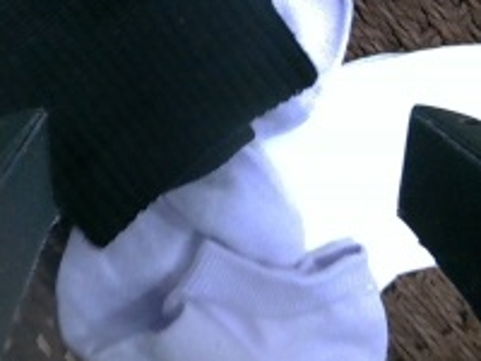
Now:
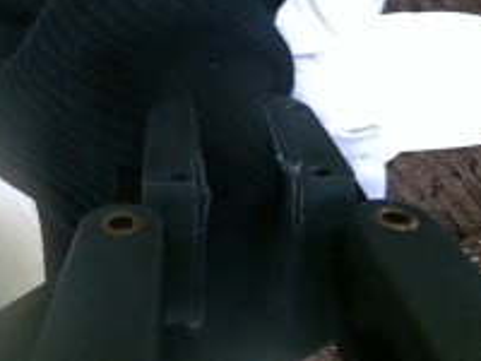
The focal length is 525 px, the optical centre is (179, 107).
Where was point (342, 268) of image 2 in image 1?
on the gripper
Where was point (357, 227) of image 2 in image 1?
on the gripper
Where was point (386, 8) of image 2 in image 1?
[347, 52]
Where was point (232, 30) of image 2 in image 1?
moved
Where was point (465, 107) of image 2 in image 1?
out of view
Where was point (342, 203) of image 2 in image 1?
on the gripper
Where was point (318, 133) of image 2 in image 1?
on the gripper
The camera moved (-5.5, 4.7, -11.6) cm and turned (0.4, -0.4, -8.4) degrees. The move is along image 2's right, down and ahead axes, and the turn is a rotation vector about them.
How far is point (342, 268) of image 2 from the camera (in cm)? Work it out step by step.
In image 1: it moves with the camera, so can't triangulate
Depth ≈ 7.7 cm
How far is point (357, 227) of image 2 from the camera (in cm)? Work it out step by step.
In image 1: it moves with the camera, so can't triangulate
Depth ≈ 7.2 cm
